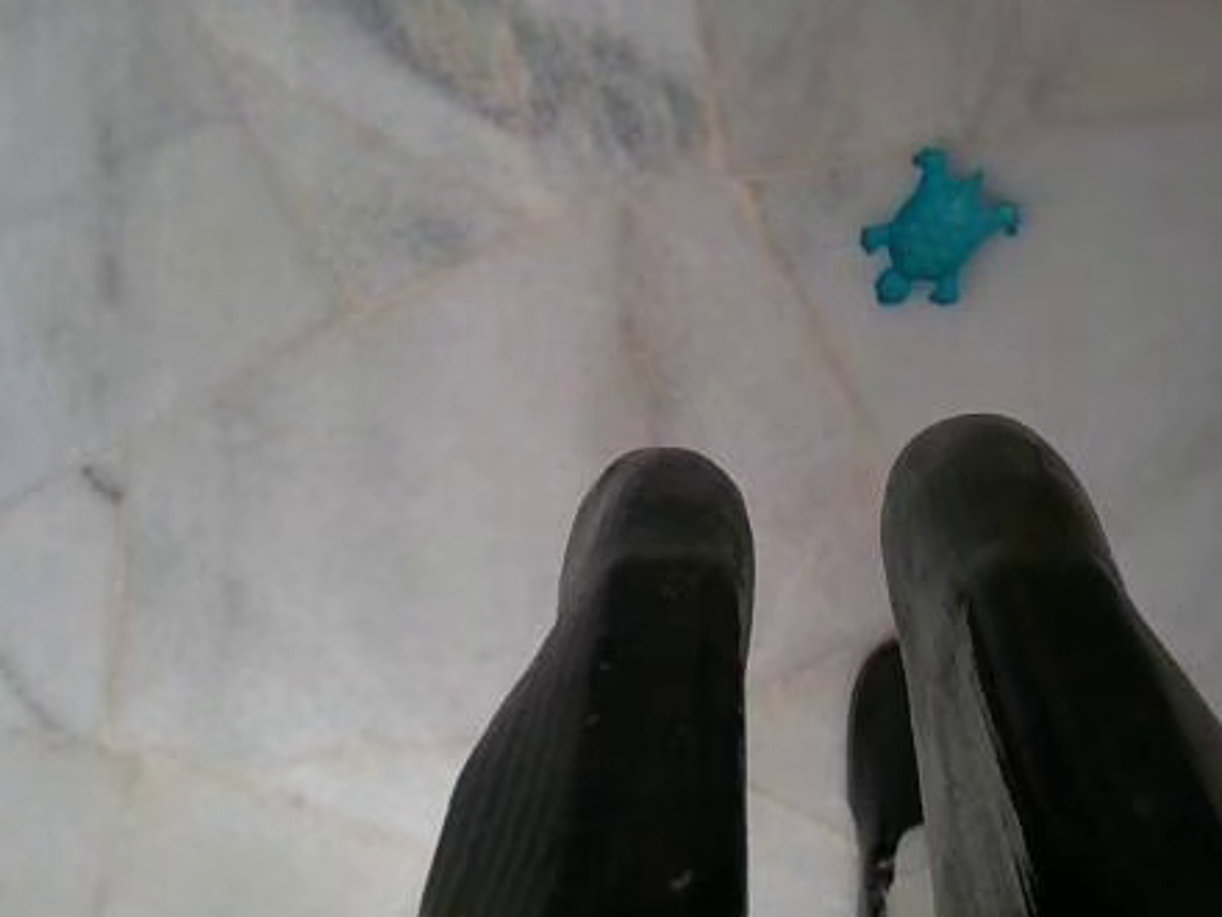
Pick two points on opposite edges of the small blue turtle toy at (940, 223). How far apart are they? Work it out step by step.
True size ≈ 9.3 cm
Edges: (878, 295), (982, 176)
Size in the image = sqrt((982 - 878)^2 + (295 - 176)^2) = 158 px
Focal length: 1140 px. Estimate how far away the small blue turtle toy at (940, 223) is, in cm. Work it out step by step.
Distance = focal length * true size / size in the image = 1140 * 9.3 / 158 = 67.1 cm
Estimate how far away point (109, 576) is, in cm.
70.0
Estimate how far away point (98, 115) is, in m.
0.723
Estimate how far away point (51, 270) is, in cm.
71.8
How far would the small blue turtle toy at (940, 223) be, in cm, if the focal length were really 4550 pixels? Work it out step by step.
Distance = focal length * true size / size in the image = 4550 * 9.3 / 158 = 267.8 cm
